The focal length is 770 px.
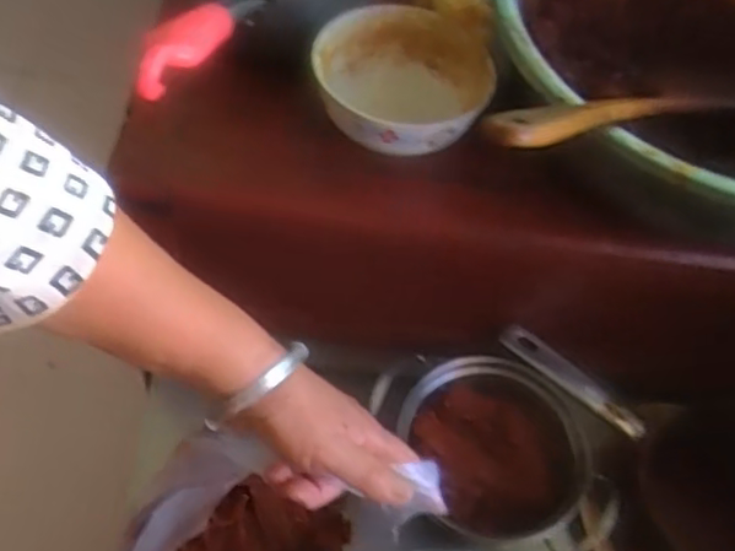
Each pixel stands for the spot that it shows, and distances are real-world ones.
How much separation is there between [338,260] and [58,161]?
27.6 cm

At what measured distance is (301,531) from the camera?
64.1cm

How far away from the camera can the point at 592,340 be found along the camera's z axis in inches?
29.43

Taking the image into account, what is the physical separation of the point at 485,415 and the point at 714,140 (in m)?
0.296

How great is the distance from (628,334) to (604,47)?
0.260m

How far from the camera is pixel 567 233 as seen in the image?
0.570 m

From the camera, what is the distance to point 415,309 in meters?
0.677

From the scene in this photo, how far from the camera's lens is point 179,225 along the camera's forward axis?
0.561 meters

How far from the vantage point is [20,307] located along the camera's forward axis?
362 mm

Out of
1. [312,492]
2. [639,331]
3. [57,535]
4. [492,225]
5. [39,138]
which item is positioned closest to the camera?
[39,138]

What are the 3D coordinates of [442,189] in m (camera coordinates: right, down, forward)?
(0.055, -0.064, 0.581)

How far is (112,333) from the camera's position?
0.393m

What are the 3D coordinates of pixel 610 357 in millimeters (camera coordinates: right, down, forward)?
(232, 79, 763)

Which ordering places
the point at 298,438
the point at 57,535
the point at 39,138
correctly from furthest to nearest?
1. the point at 57,535
2. the point at 298,438
3. the point at 39,138

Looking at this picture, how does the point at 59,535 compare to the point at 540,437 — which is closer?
the point at 540,437

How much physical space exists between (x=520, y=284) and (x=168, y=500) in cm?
32.5

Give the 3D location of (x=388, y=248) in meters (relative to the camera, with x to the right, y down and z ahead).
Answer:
(0.015, -0.021, 0.593)

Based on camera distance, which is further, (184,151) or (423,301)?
(423,301)

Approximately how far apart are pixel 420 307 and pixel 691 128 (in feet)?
0.827

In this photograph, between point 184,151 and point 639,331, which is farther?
point 639,331

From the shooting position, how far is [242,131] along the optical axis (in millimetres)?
617

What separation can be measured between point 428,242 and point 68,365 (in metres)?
0.837

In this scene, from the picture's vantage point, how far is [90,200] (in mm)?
366
